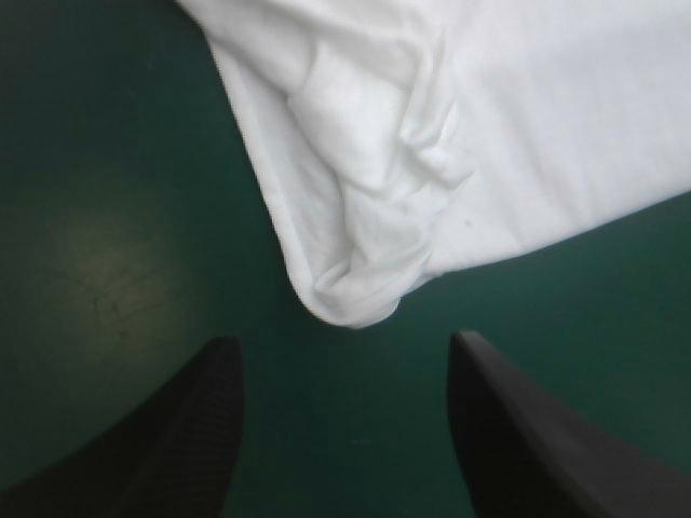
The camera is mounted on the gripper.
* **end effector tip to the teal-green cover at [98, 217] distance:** 14.3 centimetres
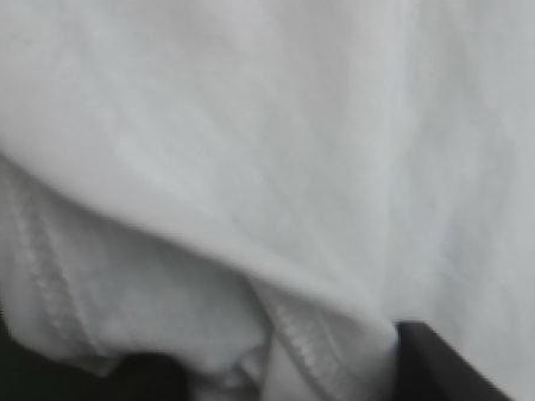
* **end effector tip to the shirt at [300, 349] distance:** 1.4 centimetres
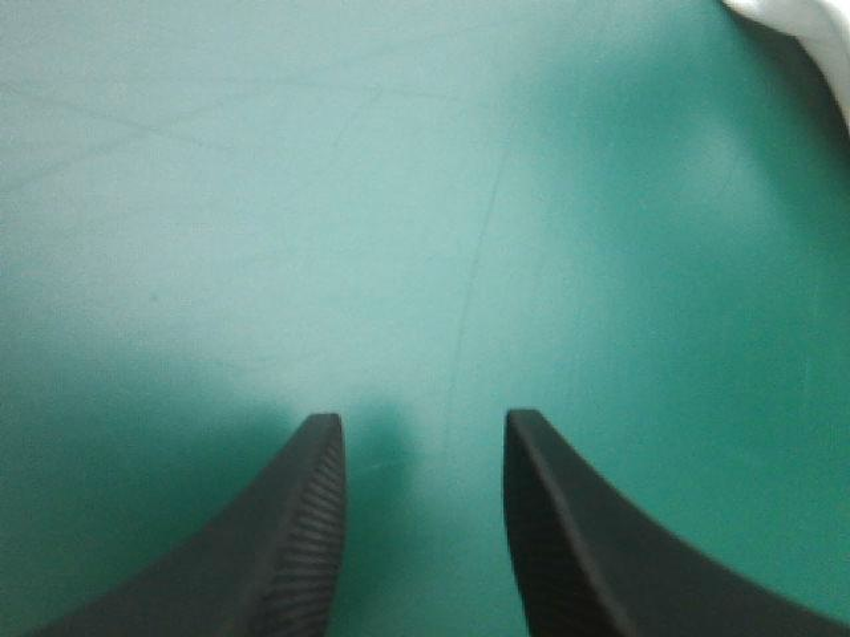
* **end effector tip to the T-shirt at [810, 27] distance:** 17.7 centimetres
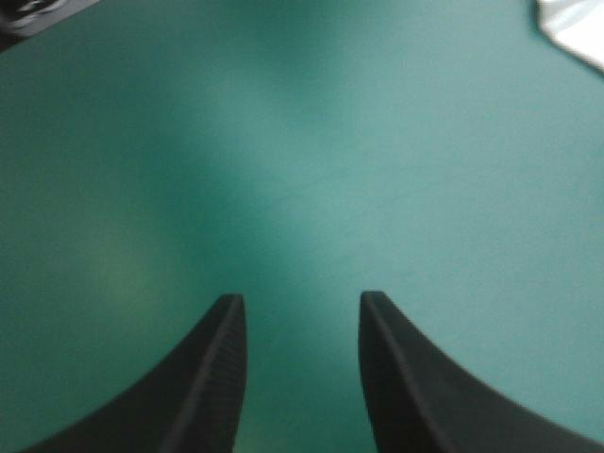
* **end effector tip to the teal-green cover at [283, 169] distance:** 28.9 centimetres
